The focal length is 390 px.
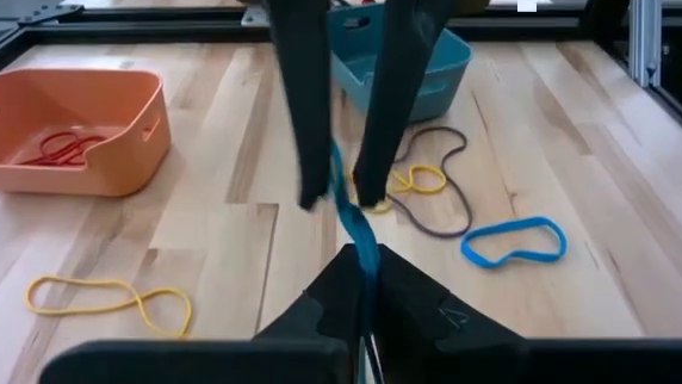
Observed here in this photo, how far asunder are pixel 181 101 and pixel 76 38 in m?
0.225

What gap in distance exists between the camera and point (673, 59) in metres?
0.501

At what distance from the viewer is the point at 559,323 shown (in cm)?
22.8

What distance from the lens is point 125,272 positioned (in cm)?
25.0

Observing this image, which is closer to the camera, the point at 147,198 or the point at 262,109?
the point at 147,198

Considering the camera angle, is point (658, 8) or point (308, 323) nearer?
point (308, 323)

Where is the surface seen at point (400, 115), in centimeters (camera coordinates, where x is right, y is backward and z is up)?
(1.2, -8.1, 1.6)

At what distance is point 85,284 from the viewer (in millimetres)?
244

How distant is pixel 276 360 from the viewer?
1.38 inches

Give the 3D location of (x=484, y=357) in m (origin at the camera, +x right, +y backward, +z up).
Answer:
(0.015, -0.042, -0.018)

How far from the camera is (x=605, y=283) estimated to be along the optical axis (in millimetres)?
247

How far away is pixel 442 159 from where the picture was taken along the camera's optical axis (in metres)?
0.329

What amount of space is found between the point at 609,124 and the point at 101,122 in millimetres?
475

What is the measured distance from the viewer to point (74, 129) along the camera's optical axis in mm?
349

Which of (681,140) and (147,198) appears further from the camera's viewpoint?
(681,140)

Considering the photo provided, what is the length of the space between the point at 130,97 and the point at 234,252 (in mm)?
182

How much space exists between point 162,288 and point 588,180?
0.328 m
